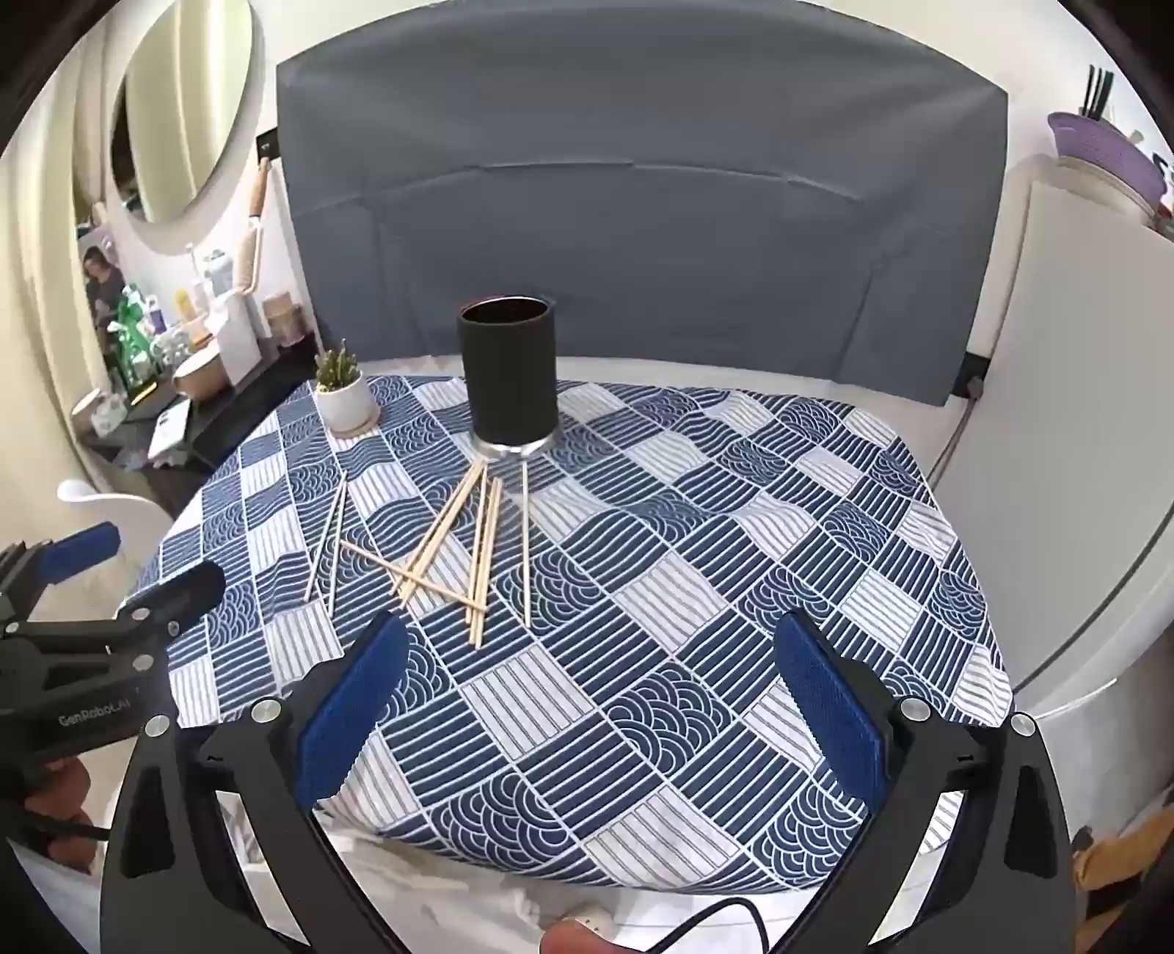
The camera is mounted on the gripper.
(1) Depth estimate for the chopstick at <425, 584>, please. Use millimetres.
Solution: 374 mm
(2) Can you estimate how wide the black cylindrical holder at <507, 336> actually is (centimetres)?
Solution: 9.9 cm
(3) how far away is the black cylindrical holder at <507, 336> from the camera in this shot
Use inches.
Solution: 17.0 in
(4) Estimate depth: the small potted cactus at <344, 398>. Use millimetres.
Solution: 523 mm
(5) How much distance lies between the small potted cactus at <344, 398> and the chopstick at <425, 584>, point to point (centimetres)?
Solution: 30.5 cm
